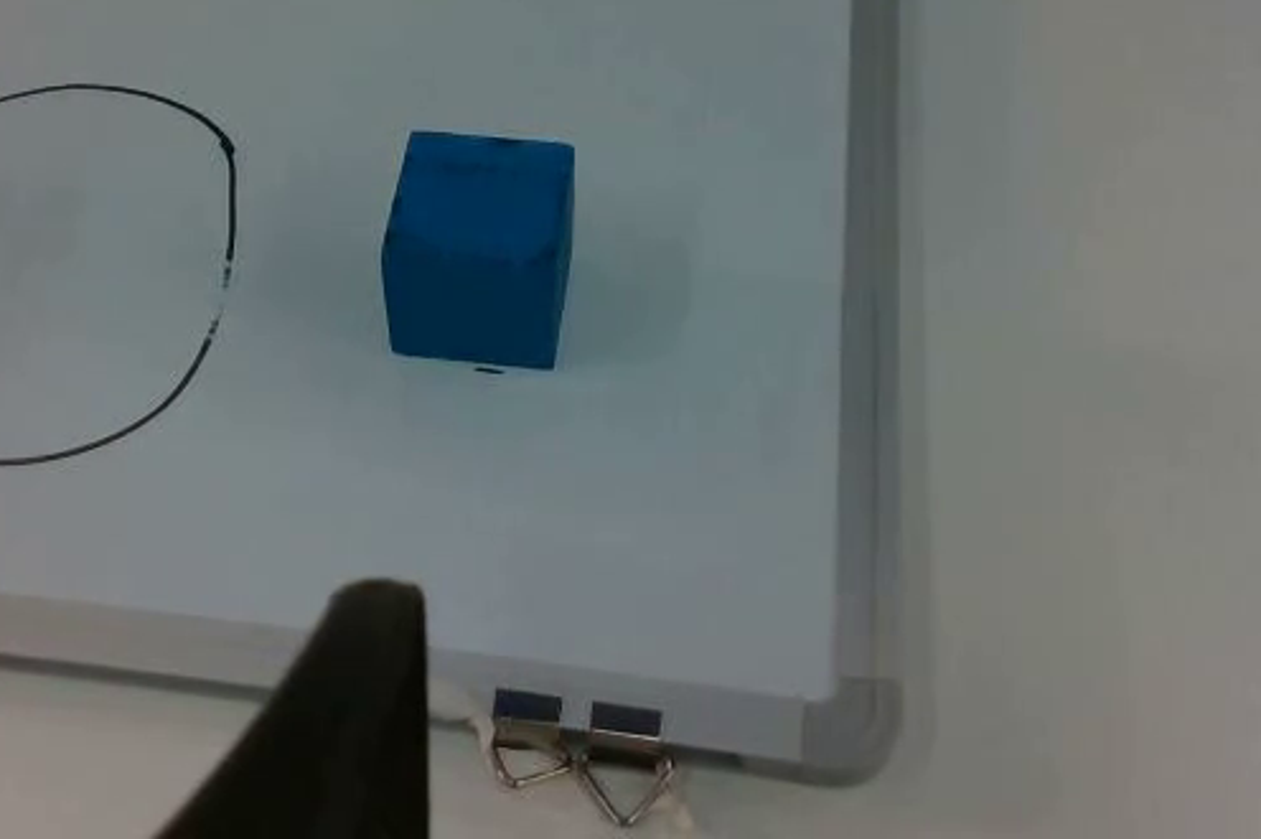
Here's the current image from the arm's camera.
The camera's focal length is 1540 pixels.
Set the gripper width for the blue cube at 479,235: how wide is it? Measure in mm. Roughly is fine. 52 millimeters wide.
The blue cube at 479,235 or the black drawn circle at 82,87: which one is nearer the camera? The blue cube sits closer.
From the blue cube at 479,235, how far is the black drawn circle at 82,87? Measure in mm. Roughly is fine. 198 millimeters
